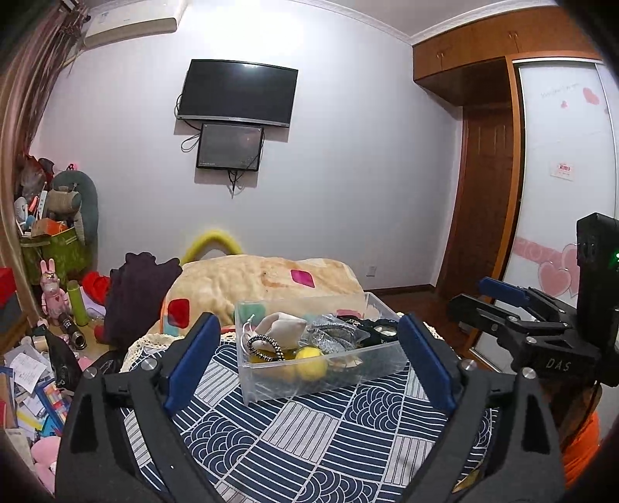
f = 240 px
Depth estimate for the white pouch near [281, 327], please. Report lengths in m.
The estimated depth of the white pouch near [281, 327] from the camera is 0.289 m.
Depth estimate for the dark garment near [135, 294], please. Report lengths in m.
The estimated depth of the dark garment near [135, 294] from the camera is 0.579 m.
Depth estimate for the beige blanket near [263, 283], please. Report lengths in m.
The estimated depth of the beige blanket near [263, 283] from the camera is 0.769 m.
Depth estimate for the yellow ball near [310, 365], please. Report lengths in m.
The estimated depth of the yellow ball near [310, 365] from the camera is 0.258 m.
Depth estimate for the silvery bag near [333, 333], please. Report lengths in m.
The estimated depth of the silvery bag near [333, 333] from the camera is 0.312 m.
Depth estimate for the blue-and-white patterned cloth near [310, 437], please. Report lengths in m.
The estimated depth of the blue-and-white patterned cloth near [310, 437] from the camera is 0.213 m.
